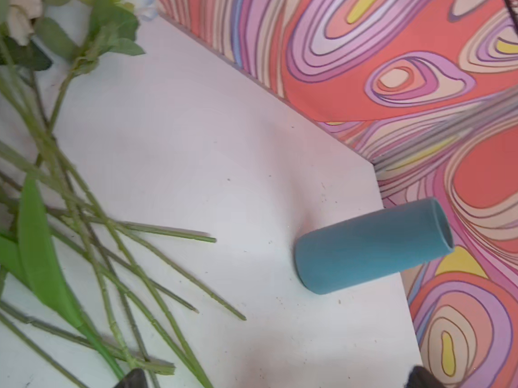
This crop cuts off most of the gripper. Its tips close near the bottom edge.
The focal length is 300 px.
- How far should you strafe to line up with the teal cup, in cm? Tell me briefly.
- Should be 13.0 centimetres right.
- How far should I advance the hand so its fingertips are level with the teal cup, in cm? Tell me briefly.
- Close to 28.4 centimetres.
